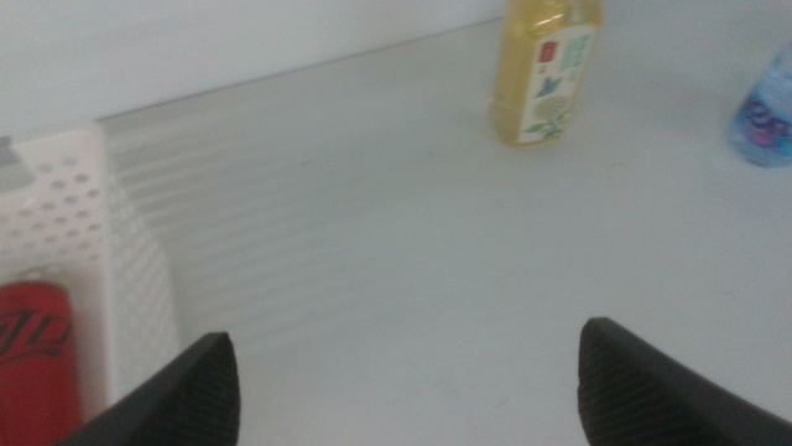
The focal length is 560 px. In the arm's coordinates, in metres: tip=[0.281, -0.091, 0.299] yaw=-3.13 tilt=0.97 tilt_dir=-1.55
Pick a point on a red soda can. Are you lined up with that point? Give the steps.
Red soda can: pixel (35, 363)
Where the gripper would land if it went straight down: below the image
Offset right in the image ≈ -0.227 m
Offset up in the image ≈ 0.086 m
Image right, in the arm's axes = (cos(yaw), sin(yaw)) = (cos(-3.13), sin(-3.13)) = (-1.000, -0.012)
Image up, in the arm's axes = (-sin(yaw), cos(yaw)) = (0.012, -1.000)
Move = offset right · image right + offset up · image up = -0.227 · (-1.000, -0.012) + 0.086 · (0.012, -1.000) = (0.228, -0.083) m
New position = tip + move = (0.281, -0.091) + (0.228, -0.083) = (0.509, -0.174) m
Length of the move = √(0.228² + (-0.083)²) = 0.243 m
Lined up (within 0.02 m)? 0.243 ≥ 0.02, so no
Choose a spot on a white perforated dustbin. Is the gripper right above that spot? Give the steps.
White perforated dustbin: pixel (74, 212)
Where the gripper would land if it went straight down: below the image
Offset right in the image ≈ -0.226 m
Offset up in the image ≈ 0.187 m
Image right, in the arm's axes = (cos(yaw), sin(yaw)) = (cos(-3.13), sin(-3.13)) = (-1.000, -0.012)
Image up, in the arm's axes = (-sin(yaw), cos(yaw)) = (0.012, -1.000)
Move = offset right · image right + offset up · image up = -0.226 · (-1.000, -0.012) + 0.187 · (0.012, -1.000) = (0.228, -0.184) m
New position = tip + move = (0.281, -0.091) + (0.228, -0.184) = (0.509, -0.275) m
Length of the move = √(0.228² + (-0.184)²) = 0.293 m
Lined up (within 0.02 m)? 0.293 ≥ 0.02, so no
